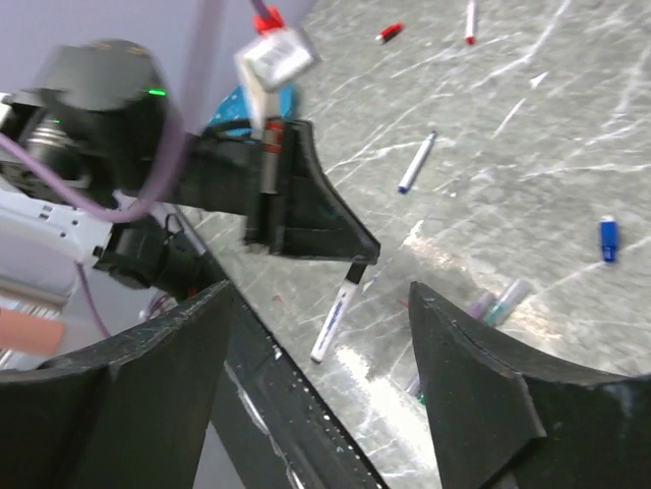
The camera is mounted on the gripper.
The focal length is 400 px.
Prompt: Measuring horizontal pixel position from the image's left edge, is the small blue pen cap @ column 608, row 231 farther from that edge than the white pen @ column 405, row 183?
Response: yes

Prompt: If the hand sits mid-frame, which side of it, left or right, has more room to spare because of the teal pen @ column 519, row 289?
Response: left

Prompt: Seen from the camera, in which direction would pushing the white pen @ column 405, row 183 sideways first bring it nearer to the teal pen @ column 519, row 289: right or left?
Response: right

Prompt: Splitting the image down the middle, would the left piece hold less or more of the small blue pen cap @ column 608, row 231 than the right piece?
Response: less

